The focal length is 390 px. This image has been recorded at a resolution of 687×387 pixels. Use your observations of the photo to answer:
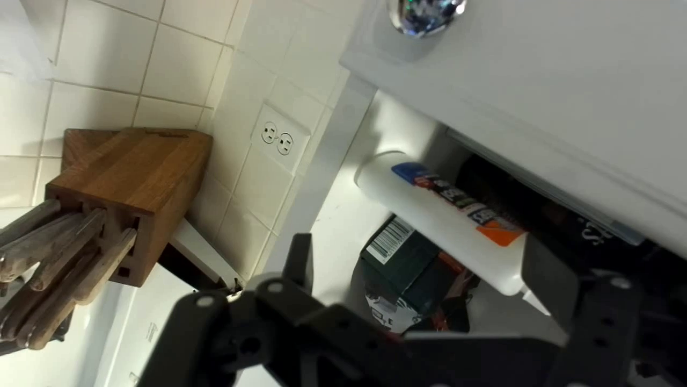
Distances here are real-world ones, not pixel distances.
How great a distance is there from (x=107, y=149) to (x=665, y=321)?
597 mm

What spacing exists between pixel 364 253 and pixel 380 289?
0.093 ft

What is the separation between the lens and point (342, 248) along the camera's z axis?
0.263m

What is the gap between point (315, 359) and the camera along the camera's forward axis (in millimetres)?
96

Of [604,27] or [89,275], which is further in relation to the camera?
[89,275]

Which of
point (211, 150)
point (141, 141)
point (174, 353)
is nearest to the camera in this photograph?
point (174, 353)

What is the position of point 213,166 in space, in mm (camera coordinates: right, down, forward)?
(-242, -55, 719)

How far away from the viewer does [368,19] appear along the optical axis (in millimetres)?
171

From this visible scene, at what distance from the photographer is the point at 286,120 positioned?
0.622m

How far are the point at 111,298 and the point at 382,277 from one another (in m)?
0.667

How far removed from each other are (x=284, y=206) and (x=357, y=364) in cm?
56.1

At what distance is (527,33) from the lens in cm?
13.5

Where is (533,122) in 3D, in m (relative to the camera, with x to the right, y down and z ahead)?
(0.065, -0.026, 0.138)

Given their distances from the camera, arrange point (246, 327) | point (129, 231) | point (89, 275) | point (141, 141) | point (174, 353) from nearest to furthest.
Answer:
1. point (174, 353)
2. point (246, 327)
3. point (89, 275)
4. point (129, 231)
5. point (141, 141)

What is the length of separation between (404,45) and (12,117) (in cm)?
56.7

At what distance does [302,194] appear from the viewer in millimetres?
222

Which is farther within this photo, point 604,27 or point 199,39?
point 199,39

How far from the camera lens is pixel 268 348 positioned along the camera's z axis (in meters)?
0.117

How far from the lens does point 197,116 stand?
699 mm

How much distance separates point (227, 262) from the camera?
70.3 centimetres

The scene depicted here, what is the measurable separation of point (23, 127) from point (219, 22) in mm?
313

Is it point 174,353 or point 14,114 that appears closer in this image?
point 174,353

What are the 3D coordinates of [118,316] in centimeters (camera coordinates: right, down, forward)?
(-38.3, 20.2, 66.1)
